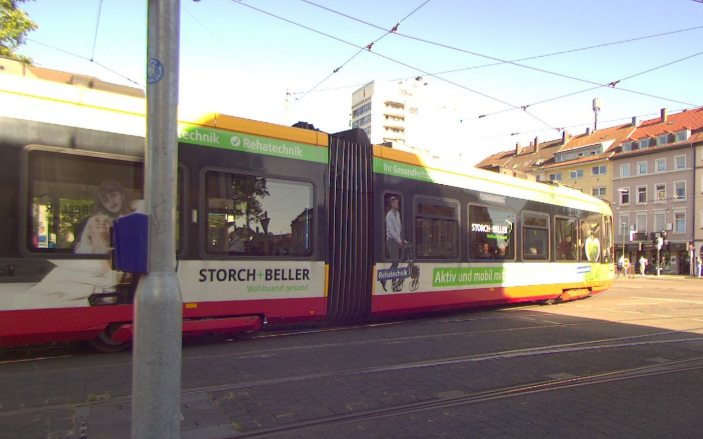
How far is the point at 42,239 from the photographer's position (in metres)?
5.82

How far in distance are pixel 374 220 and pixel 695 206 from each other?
2312 inches

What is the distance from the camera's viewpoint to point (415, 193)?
9373 millimetres

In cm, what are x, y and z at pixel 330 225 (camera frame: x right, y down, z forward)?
(-35, 11, 830)

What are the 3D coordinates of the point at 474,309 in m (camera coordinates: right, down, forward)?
(3.00, 2.10, 11.63)

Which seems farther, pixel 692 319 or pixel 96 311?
pixel 692 319

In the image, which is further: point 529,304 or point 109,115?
point 529,304

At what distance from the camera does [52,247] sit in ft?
18.9

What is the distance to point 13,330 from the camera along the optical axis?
5.63m

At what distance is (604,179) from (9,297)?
6893 centimetres

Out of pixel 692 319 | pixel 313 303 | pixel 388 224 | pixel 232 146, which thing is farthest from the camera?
pixel 692 319

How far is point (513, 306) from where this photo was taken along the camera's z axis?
12180 mm

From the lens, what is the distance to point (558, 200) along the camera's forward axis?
1366 centimetres

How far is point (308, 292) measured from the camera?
7.80 m

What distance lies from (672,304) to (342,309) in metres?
10.5

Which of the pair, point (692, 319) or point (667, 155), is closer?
point (692, 319)

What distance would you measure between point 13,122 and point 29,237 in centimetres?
128

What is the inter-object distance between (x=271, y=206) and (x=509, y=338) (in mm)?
5361

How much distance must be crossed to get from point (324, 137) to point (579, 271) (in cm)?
1018

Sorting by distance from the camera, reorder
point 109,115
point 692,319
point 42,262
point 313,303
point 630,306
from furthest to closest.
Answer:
point 630,306, point 692,319, point 313,303, point 109,115, point 42,262

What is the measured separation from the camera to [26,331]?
226 inches

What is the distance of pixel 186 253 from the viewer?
267 inches

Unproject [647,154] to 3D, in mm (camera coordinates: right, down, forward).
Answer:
(36161, -7606, 58528)
